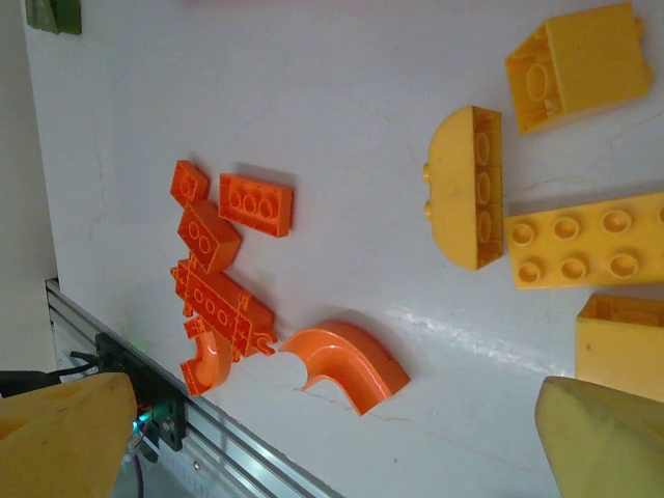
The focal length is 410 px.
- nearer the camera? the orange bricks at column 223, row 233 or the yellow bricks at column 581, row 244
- The yellow bricks.
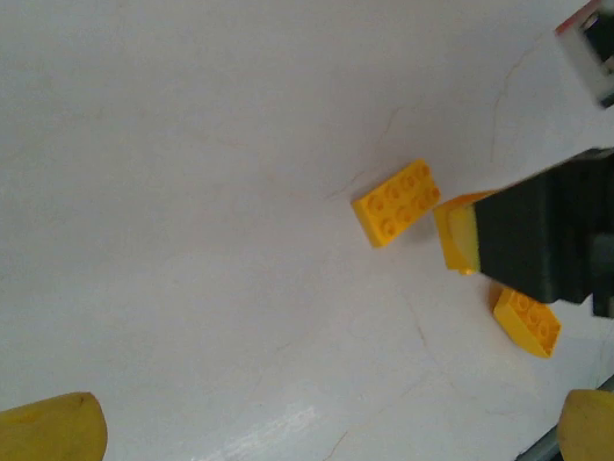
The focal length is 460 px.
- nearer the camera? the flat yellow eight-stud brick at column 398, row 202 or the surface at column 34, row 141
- The surface at column 34, row 141.
